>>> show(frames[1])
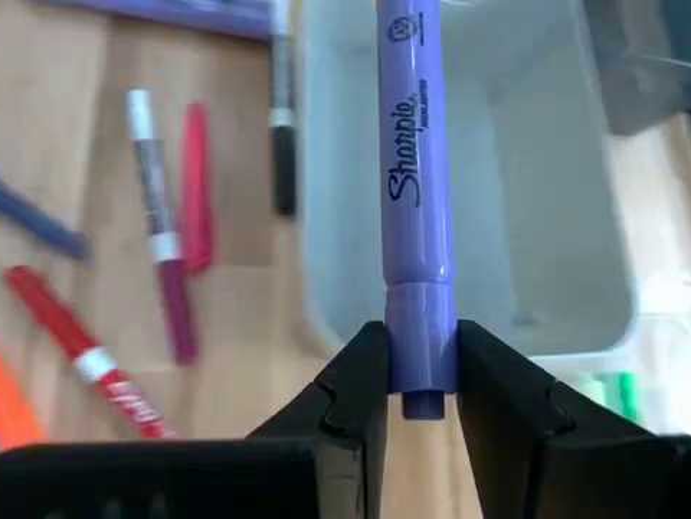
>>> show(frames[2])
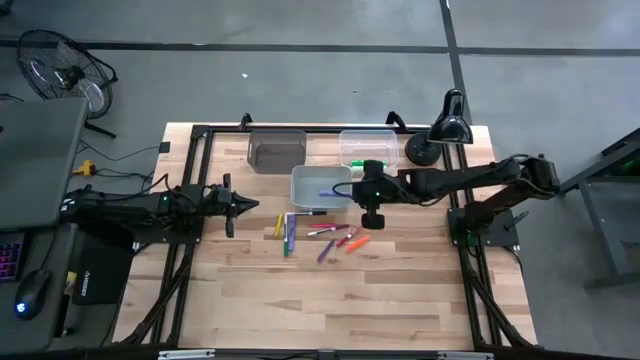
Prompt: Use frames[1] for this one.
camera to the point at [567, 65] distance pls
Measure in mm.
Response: 236

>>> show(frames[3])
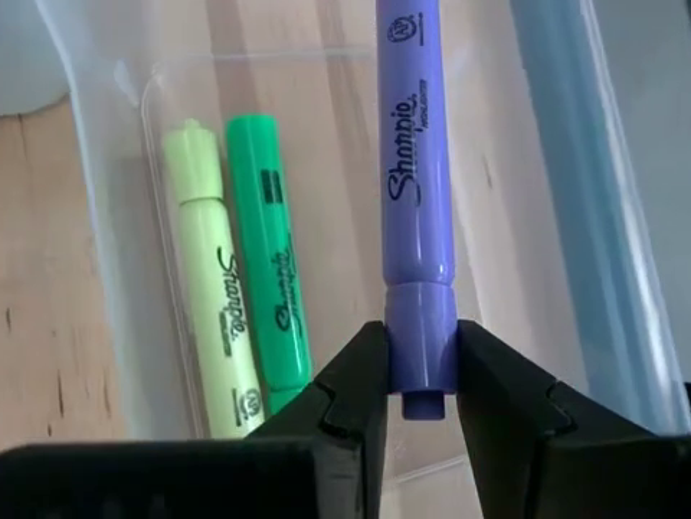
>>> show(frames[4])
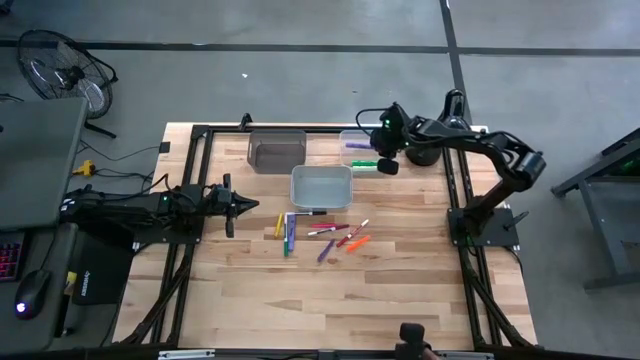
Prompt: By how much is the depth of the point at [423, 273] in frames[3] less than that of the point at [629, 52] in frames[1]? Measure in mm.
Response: 130

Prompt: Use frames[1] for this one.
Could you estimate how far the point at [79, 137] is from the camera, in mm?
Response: 230

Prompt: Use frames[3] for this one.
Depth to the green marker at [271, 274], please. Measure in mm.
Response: 157

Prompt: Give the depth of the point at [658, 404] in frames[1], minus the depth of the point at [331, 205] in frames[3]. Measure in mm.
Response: 81

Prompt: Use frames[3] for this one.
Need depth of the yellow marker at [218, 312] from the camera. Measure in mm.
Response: 154

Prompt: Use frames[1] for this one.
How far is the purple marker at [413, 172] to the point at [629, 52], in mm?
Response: 201

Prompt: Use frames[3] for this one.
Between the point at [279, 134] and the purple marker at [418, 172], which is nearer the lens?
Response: purple marker at [418, 172]

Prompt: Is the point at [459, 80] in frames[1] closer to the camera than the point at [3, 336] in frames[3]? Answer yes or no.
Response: no

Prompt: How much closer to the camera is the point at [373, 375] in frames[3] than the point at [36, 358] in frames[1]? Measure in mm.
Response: 124

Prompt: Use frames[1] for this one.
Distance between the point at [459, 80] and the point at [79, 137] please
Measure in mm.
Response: 211

